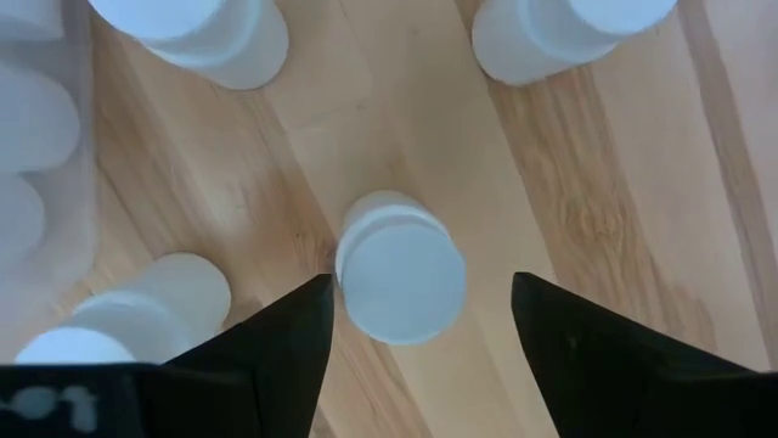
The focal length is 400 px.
Which side of the white cap at <66, 346> would I tap, left or right as seen in the image, to move it closer to the bottle at <539, 37>?
Answer: left
To crop this photo so the bottle at <539, 37> stays in but the white cap at <66, 346> is cut off, which side should I trim from, left or right?
Answer: left
